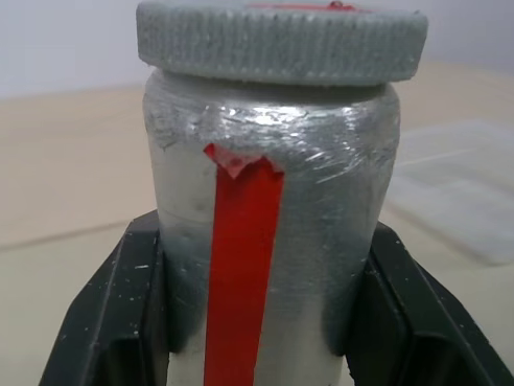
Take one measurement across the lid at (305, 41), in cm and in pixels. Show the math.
Actual span: about 4.2 cm
Opposite edges: (137, 33), (422, 48)
Span in the image = sqrt((422 - 137)^2 + (48 - 33)^2) = 285 px
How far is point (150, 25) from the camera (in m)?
0.06
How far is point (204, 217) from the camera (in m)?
0.06
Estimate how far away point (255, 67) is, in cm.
5.6
